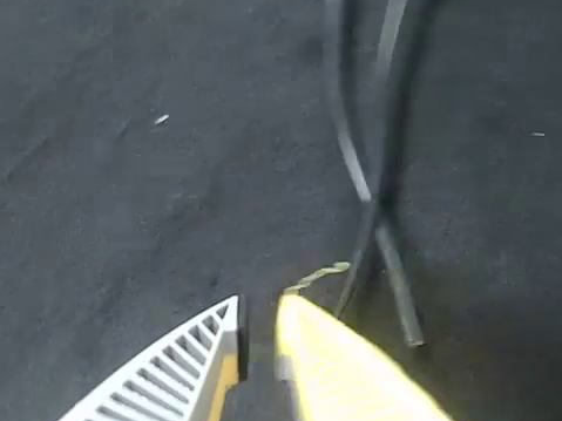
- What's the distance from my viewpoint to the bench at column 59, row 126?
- 190 millimetres
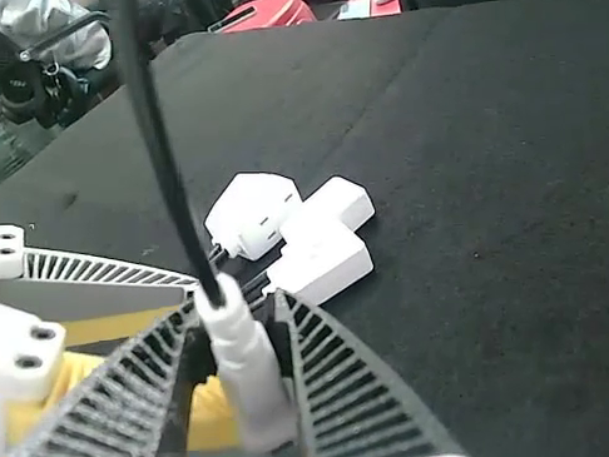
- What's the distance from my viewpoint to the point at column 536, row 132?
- 299 millimetres
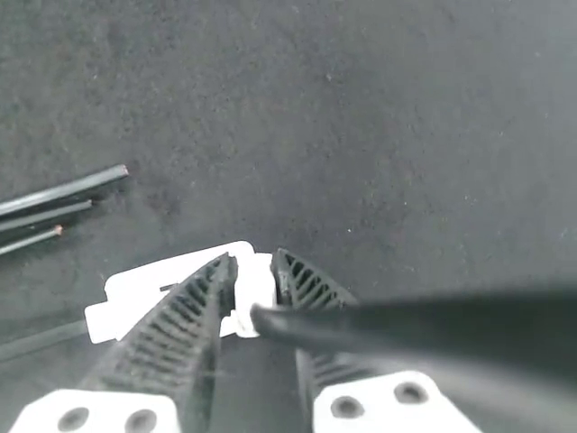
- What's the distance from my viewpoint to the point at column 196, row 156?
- 154 millimetres
